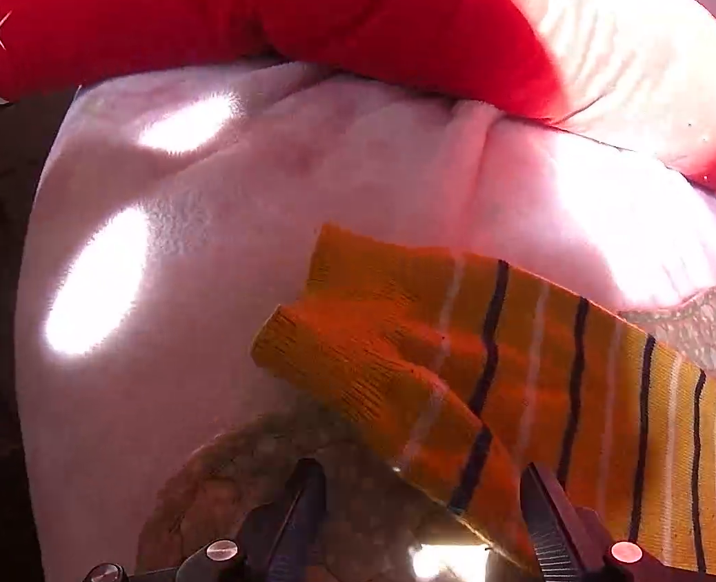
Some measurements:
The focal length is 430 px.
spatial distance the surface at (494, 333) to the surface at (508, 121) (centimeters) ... 20.4
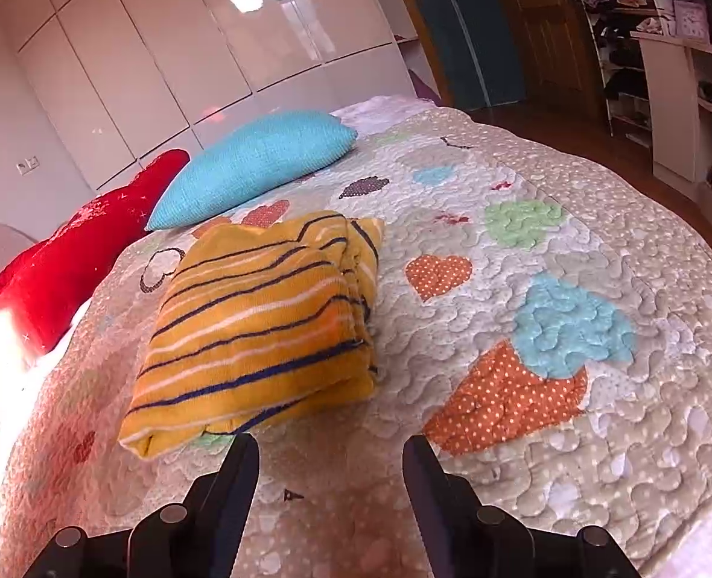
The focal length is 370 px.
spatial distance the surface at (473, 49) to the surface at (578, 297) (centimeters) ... 317.1
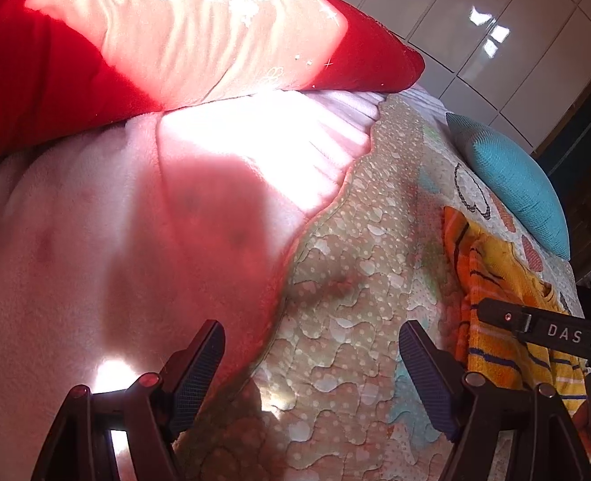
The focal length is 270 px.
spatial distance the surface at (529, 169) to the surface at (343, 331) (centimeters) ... 61.0
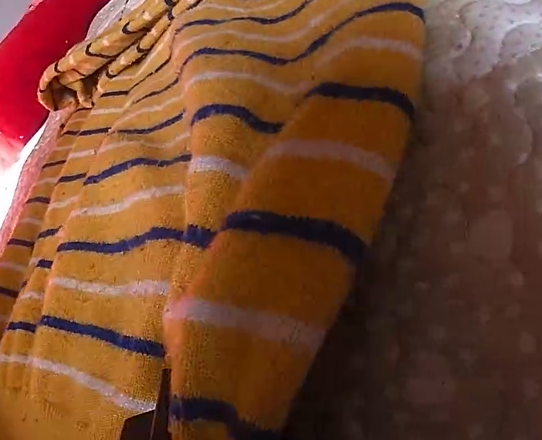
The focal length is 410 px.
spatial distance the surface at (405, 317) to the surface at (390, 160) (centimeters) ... 3.6
